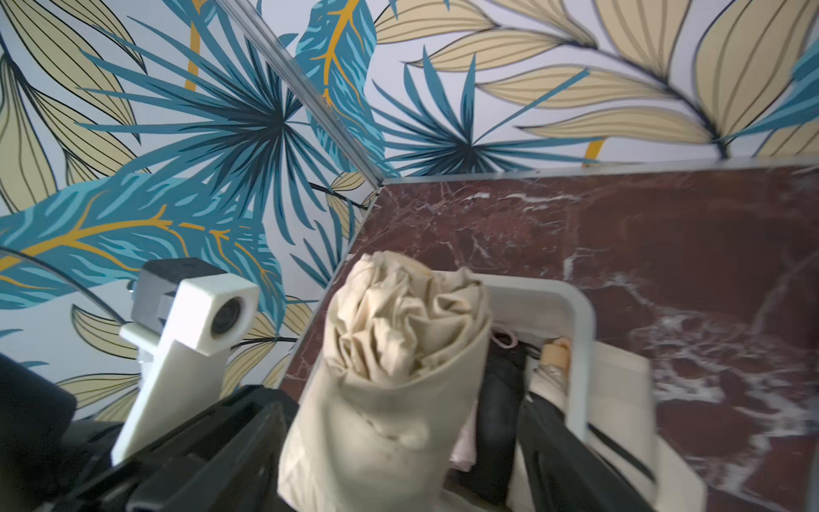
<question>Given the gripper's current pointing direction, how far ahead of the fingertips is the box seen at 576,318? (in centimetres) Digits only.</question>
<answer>12.8</answer>
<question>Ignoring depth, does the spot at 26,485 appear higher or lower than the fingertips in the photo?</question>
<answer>lower</answer>
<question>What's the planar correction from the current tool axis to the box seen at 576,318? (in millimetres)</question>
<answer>right 143 and down 64</answer>
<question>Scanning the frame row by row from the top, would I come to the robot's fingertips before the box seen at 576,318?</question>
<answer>no</answer>
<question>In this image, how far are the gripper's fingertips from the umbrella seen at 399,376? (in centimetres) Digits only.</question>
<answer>1.6</answer>
